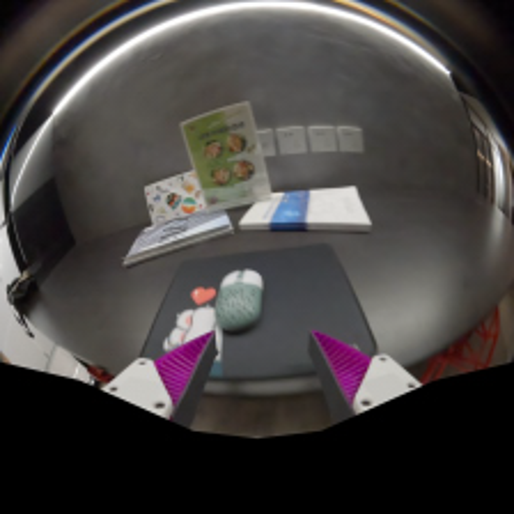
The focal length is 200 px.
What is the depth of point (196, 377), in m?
0.098
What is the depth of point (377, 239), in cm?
36.3
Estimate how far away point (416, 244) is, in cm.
32.4
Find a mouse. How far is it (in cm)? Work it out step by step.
Pixel: (239, 297)
Edges: (216, 300), (260, 300)
Size in pixels = 260 − 216 = 44 px
Real size ≈ 5.7 cm
Distance = focal length × real size / size in pixels = 200 × 5.7 / 44 = 25.9 cm
